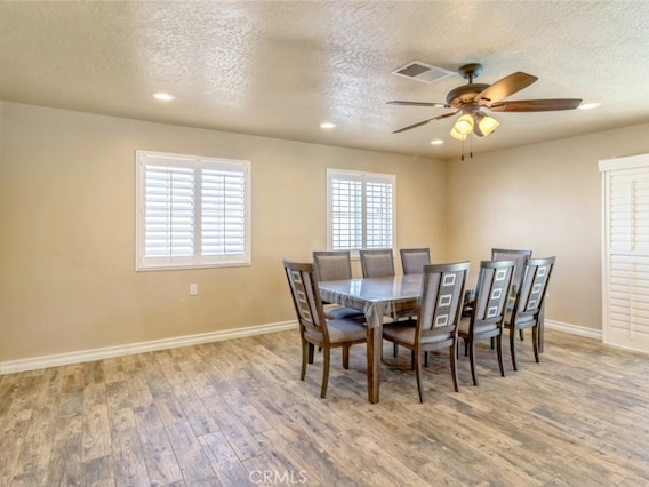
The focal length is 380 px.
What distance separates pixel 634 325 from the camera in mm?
4197

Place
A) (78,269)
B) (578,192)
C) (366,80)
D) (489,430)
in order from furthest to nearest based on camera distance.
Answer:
(578,192) → (78,269) → (366,80) → (489,430)

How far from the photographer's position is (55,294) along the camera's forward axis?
357 centimetres

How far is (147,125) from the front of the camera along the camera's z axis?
13.1 feet

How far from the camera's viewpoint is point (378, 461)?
213 cm

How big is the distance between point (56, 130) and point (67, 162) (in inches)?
12.2

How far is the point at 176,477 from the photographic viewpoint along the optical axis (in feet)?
6.49

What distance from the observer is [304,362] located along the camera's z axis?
10.7 ft

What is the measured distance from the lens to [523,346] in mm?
4279

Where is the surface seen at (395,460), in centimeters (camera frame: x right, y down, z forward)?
(40, 122, 214)

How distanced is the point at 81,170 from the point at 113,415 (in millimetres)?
2392

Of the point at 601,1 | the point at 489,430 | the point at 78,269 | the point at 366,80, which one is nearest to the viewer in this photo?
the point at 601,1

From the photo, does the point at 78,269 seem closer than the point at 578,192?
Yes

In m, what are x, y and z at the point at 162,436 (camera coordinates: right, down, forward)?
(-1.03, 1.23, 2.37)

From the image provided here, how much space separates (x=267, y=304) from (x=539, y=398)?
3053mm

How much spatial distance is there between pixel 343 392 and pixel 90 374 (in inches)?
90.5

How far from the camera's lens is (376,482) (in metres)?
1.95

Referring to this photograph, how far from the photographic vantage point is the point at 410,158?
20.2 ft

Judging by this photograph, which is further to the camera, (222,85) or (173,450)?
(222,85)

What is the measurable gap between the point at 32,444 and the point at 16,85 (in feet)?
8.81

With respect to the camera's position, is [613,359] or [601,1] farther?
[613,359]

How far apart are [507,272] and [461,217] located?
10.7 feet

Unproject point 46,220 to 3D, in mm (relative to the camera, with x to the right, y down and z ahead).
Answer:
(-2657, -224, 3512)
